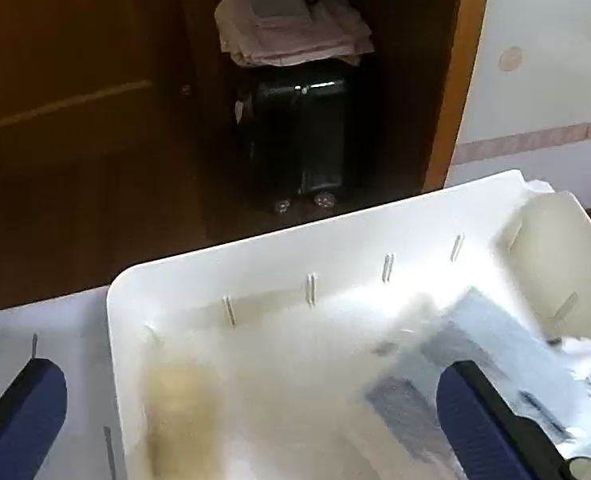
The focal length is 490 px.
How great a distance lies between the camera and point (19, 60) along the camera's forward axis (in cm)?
111.4

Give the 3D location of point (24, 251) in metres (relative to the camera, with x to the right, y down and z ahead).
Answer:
(-0.745, 0.035, 1.206)

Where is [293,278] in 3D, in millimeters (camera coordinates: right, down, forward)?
(-1, 26, 326)

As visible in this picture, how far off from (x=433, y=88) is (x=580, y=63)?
330 mm

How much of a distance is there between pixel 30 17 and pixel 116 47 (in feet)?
0.828

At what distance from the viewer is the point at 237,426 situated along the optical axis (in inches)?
11.98

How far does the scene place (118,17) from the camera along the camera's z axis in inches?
43.93

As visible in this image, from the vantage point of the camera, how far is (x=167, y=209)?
128.7 cm

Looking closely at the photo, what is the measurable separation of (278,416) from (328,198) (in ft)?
3.217

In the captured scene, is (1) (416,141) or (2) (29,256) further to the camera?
(2) (29,256)

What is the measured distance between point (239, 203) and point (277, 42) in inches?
19.63

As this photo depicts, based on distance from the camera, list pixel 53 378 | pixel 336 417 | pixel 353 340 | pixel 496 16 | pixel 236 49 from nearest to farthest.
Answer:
pixel 53 378
pixel 336 417
pixel 353 340
pixel 496 16
pixel 236 49

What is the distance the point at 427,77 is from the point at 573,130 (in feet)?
1.405

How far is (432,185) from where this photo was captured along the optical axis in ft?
3.047

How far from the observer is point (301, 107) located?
3.262 ft

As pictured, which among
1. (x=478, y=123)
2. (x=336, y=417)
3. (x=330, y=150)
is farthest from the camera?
(x=330, y=150)

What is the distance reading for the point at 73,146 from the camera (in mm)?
1379

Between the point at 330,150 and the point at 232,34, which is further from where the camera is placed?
the point at 330,150

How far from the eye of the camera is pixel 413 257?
1.155 feet

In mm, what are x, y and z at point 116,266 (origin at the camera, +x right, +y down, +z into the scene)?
(-449, 69, 1179)

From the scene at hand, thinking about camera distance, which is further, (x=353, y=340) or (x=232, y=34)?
(x=232, y=34)

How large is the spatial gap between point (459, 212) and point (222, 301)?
0.568 feet

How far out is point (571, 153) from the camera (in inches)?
39.52
